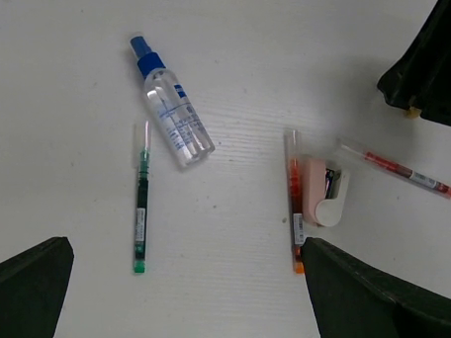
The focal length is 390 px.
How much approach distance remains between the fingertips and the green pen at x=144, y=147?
Roughly 18.7 cm.
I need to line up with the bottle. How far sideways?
My estimate is 1.5 cm left.
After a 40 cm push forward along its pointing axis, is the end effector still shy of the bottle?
No.
